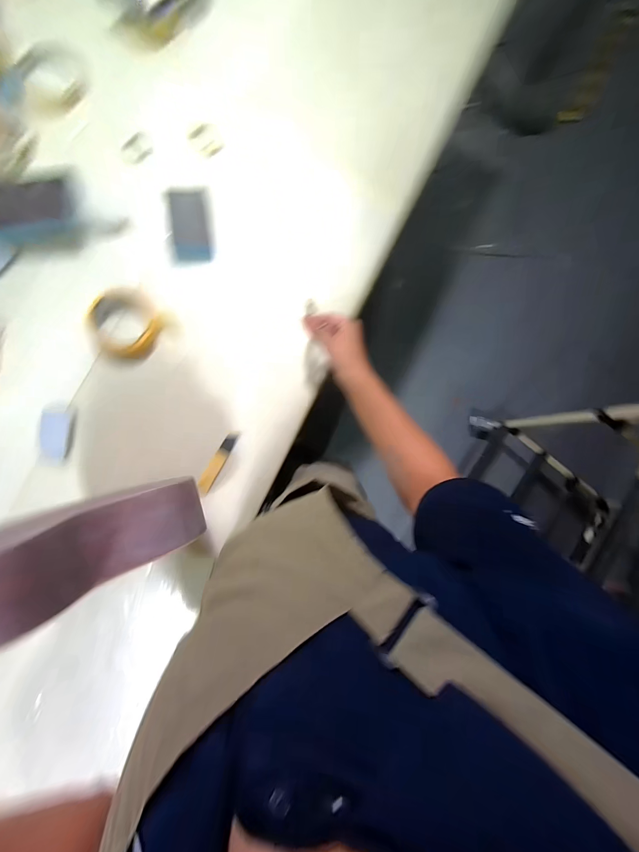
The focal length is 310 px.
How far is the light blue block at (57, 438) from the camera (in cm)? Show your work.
Opposite edges: (60, 405), (51, 463)
Actual span ≈ 8.5 cm
Span in the image = √((60 − 51)² + (463 − 405)²) = 59 px
Depth = focal length × actual span ÷ span in the image = 310 × 8.5 ÷ 59 = 44.7 cm
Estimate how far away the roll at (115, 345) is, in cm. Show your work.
Opposite edges: (87, 325), (166, 325)
Actual span ≈ 11.9 cm
Span in the image = 166 − 87 = 79 px
Depth = focal length × actual span ÷ span in the image = 310 × 11.9 ÷ 79 = 46.7 cm
